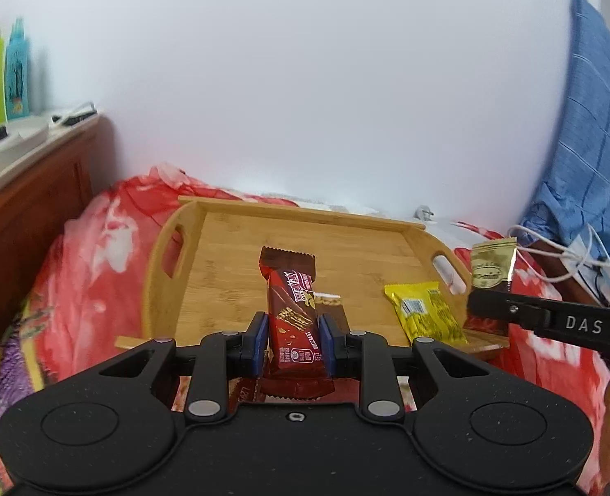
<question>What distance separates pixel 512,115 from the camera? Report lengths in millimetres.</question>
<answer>Roughly 507 mm from the viewpoint.</answer>
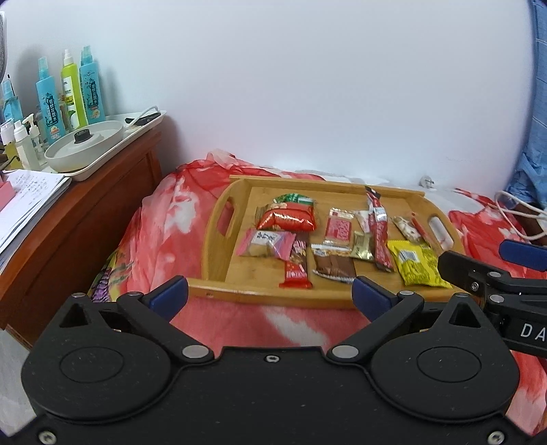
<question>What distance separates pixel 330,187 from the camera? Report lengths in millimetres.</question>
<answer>Roughly 458 mm from the viewpoint.</answer>
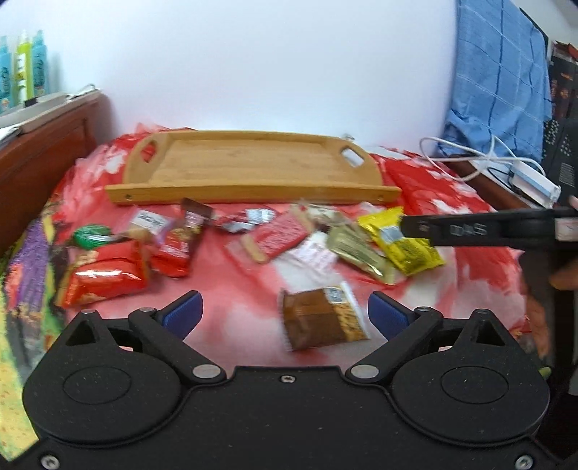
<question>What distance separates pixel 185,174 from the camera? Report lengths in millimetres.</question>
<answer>Roughly 357 mm from the viewpoint.</answer>
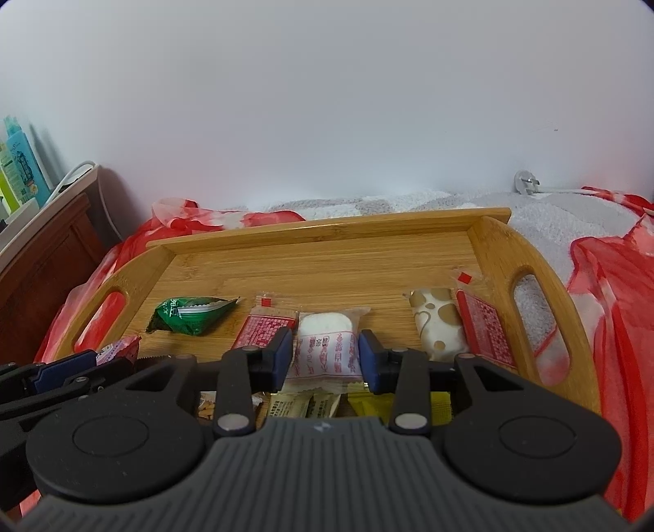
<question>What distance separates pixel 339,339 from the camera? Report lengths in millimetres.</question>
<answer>Roughly 162 mm from the viewpoint.</answer>
